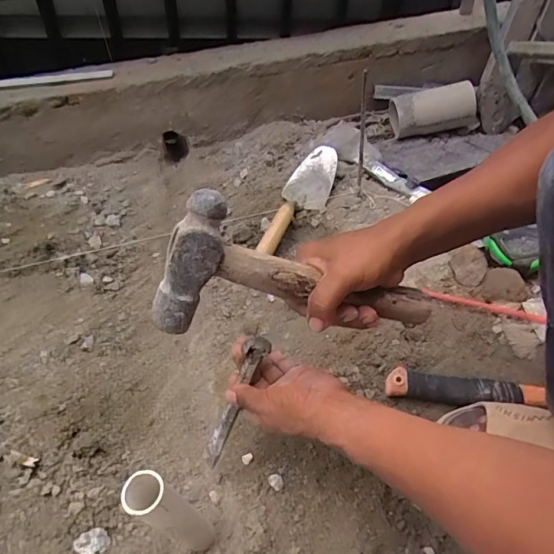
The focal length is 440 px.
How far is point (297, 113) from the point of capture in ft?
3.530

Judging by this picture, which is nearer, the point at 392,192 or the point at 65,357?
the point at 65,357

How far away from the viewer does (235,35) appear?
1292 mm

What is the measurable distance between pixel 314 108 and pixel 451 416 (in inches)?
31.42

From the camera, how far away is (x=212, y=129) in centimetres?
103.2

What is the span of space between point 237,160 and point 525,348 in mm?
690

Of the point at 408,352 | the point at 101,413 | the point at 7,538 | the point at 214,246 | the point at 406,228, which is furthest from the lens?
the point at 408,352

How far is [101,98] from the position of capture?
928mm

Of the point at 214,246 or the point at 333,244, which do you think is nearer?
the point at 214,246

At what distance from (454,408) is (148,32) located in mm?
1113

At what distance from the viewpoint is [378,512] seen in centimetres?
46.5

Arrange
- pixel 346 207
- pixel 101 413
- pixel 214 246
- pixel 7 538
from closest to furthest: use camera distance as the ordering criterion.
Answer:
pixel 214 246 < pixel 7 538 < pixel 101 413 < pixel 346 207

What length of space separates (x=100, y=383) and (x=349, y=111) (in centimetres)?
83.8

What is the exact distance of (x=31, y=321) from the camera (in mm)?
672

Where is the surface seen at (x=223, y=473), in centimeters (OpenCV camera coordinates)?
(-6.6, 24.1, 54.3)

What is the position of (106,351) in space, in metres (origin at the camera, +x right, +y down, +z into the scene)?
(-0.246, 0.108, 0.640)

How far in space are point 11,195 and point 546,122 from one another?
951 millimetres

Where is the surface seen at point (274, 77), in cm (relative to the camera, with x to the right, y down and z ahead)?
(-0.6, -46.0, 102.3)

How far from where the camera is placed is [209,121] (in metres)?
1.017

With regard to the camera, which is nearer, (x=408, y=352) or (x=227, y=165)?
(x=408, y=352)

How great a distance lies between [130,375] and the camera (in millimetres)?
622

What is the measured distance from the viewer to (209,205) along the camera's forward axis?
0.324 m

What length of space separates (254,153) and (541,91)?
2.151 ft
